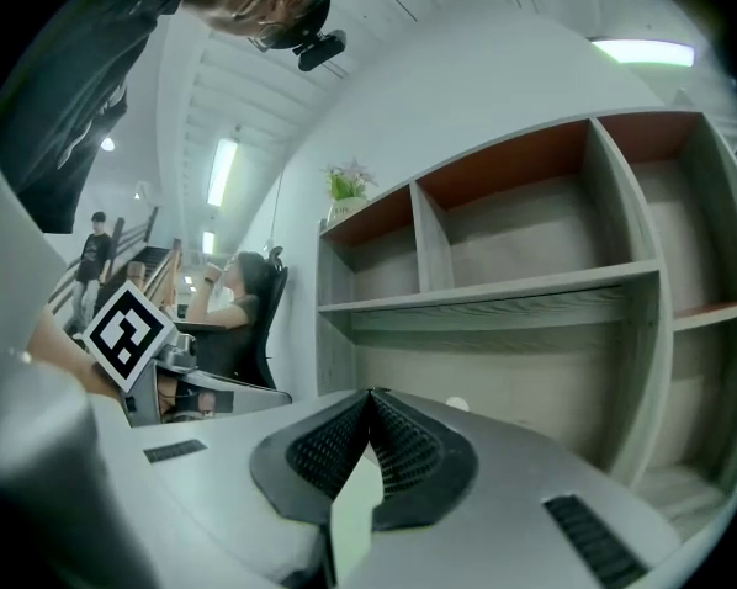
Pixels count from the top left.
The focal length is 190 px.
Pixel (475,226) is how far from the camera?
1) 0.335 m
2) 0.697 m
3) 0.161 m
1
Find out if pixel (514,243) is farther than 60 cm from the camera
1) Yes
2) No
2
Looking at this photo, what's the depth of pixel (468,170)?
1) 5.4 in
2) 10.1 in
2
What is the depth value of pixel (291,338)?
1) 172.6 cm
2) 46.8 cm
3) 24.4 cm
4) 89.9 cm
4
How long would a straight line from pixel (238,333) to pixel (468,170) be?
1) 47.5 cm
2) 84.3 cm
2
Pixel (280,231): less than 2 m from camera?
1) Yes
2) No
1
